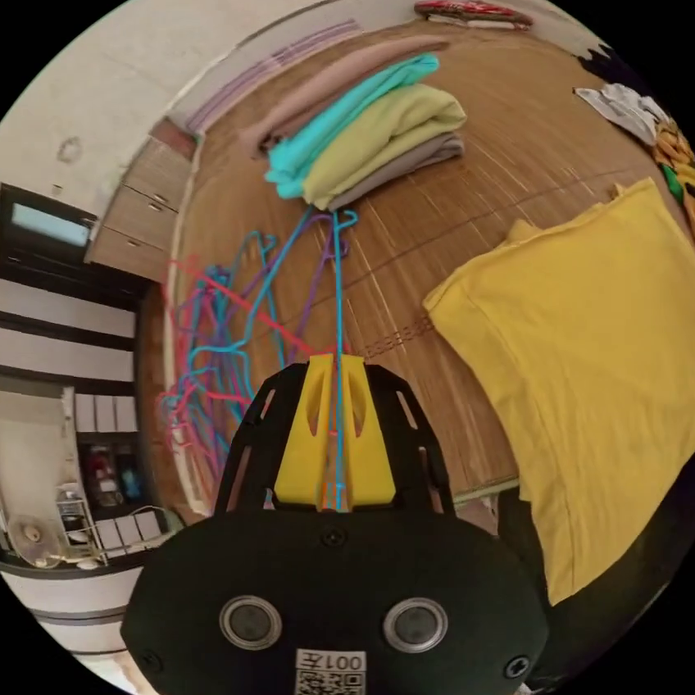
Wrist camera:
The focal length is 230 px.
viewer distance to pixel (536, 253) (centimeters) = 17.8
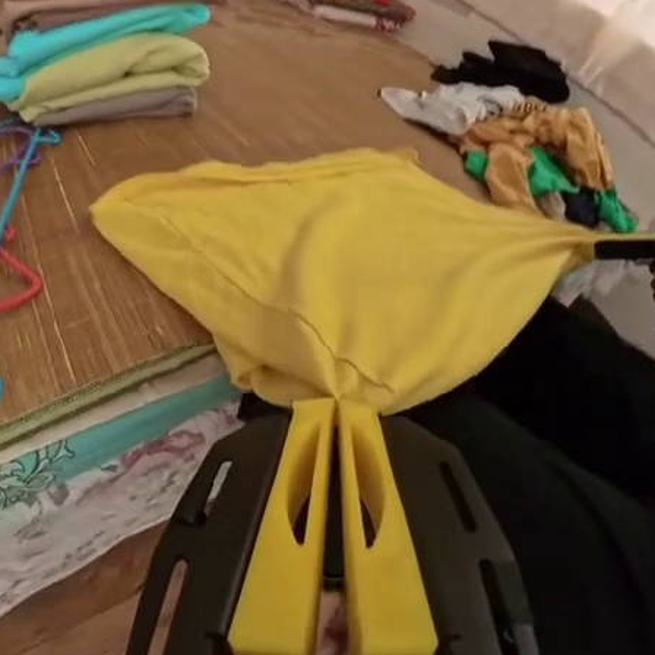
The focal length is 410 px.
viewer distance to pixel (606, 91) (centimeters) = 112.0
